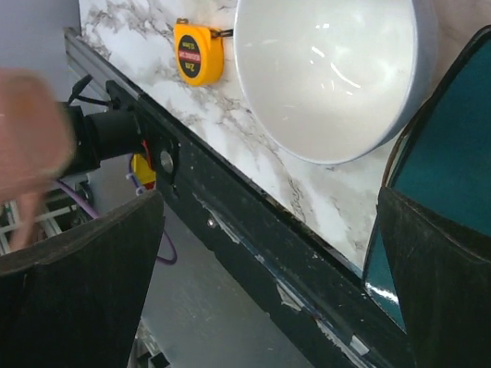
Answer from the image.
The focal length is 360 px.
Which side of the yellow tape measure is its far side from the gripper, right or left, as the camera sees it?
left
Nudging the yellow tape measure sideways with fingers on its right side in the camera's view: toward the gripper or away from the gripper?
away from the gripper
